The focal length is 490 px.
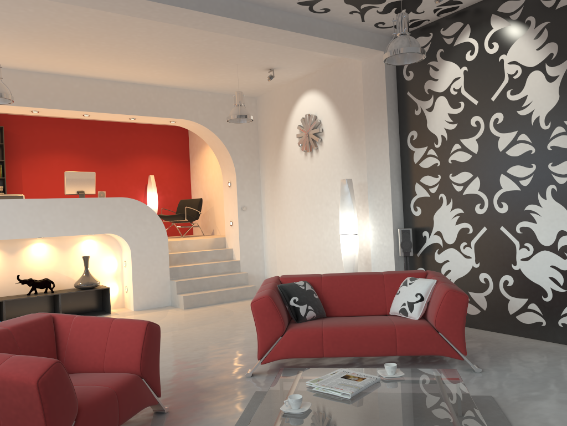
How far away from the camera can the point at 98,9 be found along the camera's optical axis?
448cm

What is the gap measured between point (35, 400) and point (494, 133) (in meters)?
4.70

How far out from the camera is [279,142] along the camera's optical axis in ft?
27.4

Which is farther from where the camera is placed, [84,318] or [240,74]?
[240,74]

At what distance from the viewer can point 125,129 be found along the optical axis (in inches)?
414

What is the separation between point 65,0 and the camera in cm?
428

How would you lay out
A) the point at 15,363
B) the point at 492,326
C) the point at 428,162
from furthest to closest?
the point at 428,162 → the point at 492,326 → the point at 15,363

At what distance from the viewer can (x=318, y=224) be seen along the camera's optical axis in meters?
7.56

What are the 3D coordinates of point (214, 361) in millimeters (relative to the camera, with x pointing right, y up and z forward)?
(-655, -1396, 4629)

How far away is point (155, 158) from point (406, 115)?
256 inches

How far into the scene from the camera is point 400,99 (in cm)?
614

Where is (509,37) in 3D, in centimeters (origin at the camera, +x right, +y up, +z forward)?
(228, 176, 495)

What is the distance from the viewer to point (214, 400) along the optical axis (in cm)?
362

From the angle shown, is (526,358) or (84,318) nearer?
(84,318)

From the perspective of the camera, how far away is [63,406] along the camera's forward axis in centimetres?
243

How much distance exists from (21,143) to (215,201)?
12.6 ft

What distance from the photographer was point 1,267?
22.7 feet

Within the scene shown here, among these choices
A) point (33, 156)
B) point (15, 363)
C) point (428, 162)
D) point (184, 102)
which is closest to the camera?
point (15, 363)

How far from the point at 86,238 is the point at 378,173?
4530 millimetres

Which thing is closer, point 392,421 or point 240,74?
point 392,421

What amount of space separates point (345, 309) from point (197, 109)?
4.89 m

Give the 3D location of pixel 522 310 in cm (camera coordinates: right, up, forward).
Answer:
(240, -98, 494)

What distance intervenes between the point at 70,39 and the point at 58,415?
4667mm
